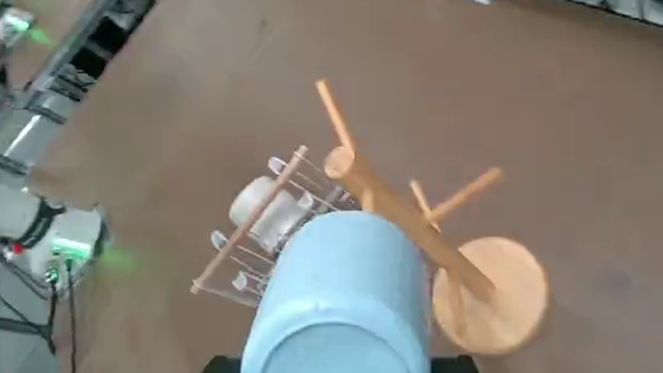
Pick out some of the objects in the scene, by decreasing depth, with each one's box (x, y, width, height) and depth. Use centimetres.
1. dish rack: [191, 145, 170, 162]; 64.4 cm
2. wooden mug tree: [316, 81, 232, 273]; 55.6 cm

